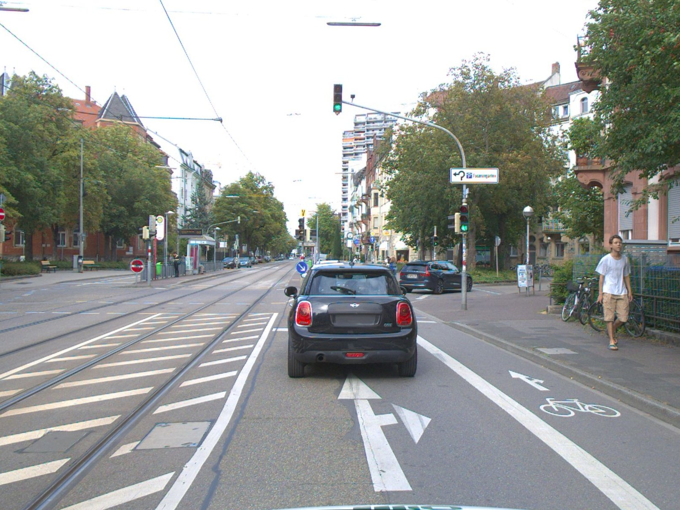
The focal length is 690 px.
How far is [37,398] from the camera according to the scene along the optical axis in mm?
7886

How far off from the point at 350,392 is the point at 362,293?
3.96 feet

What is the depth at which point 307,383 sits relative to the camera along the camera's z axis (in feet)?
28.2

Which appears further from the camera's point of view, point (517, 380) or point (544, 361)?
point (544, 361)

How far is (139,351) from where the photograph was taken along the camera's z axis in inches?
457

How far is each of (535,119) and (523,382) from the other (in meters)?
34.2

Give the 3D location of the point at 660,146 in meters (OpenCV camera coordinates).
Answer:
(3.91, -1.26, 8.20)

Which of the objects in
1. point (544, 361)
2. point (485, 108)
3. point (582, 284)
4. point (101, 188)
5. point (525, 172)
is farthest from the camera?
point (101, 188)

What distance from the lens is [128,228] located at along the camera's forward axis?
2654 inches

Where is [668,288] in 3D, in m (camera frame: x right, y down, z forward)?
(5.99, 0.58, 12.24)

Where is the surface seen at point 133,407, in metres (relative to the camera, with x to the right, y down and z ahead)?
(-2.18, 1.54, 7.39)

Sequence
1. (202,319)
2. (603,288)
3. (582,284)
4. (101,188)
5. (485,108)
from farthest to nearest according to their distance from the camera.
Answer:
(101,188) → (485,108) → (202,319) → (582,284) → (603,288)

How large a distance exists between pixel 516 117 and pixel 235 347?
34.4 meters

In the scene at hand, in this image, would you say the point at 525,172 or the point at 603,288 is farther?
the point at 525,172

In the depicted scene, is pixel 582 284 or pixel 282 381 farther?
pixel 582 284

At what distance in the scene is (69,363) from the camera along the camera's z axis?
34.0 feet

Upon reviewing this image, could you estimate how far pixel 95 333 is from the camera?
47.0 feet

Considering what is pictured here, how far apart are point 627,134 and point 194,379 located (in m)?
6.46

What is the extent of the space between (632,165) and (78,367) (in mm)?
8036

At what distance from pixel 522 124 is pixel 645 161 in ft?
111

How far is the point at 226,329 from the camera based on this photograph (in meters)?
15.3

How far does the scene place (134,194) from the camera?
2782 inches

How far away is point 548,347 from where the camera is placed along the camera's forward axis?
1137 centimetres
